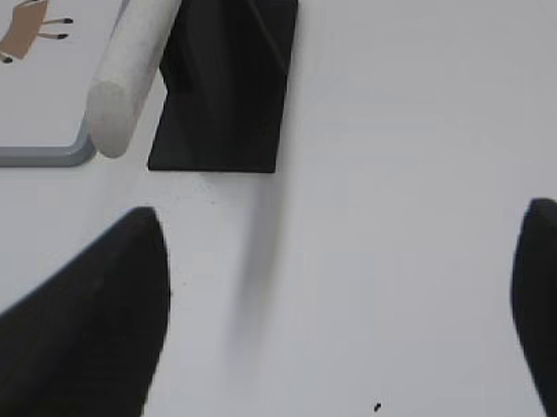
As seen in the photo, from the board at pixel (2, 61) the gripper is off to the right.
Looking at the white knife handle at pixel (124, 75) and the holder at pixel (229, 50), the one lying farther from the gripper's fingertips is the holder.
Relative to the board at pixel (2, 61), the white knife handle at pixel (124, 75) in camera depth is closer.
